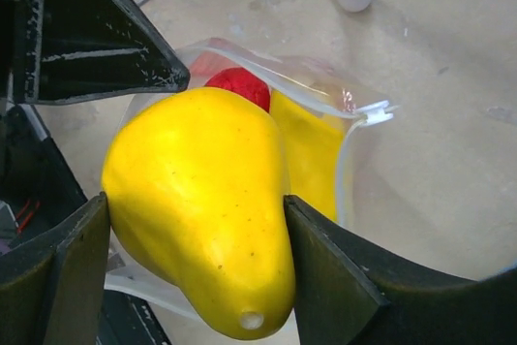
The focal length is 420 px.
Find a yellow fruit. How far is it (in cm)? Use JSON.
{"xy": [194, 174], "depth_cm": 12.5}
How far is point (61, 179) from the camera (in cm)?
49.7
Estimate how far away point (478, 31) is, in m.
0.40
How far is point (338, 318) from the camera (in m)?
0.07
